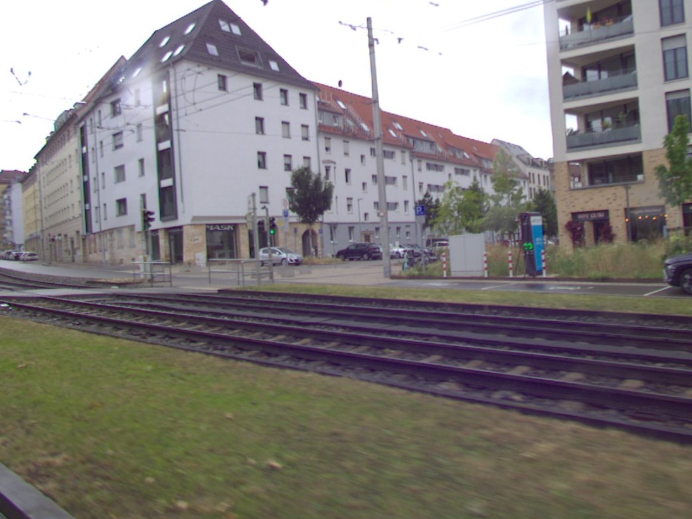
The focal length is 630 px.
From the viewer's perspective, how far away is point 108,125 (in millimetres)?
61747

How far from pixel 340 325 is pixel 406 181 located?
2631 inches

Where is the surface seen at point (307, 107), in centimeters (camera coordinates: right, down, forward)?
(-378, -1470, 6207)

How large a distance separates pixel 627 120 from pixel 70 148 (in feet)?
214

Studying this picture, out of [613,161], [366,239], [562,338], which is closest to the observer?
[562,338]

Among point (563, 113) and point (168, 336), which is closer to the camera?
point (168, 336)

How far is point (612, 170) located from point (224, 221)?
30.8 m

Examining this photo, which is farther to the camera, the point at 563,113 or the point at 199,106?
the point at 199,106

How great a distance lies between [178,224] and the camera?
52.5 m

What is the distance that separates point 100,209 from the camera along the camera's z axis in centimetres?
6536

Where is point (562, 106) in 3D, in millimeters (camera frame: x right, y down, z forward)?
(12570, -8592, 35472)

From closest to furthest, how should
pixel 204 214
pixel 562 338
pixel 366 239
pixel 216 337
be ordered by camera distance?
pixel 562 338 → pixel 216 337 → pixel 204 214 → pixel 366 239

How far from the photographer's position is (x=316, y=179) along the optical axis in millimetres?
62507

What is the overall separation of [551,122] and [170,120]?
31437 mm

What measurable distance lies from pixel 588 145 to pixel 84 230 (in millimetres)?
57423

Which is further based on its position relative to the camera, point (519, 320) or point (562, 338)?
point (519, 320)

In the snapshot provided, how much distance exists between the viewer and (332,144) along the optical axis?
64983mm

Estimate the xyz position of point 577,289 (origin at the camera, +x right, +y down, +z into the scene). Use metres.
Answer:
(7.63, 0.97, 20.38)

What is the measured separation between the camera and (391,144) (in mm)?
77195

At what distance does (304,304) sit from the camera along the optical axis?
16.8m

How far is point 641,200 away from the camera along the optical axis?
33.2 m

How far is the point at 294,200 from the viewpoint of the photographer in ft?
171

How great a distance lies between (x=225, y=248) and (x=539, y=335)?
50115 mm
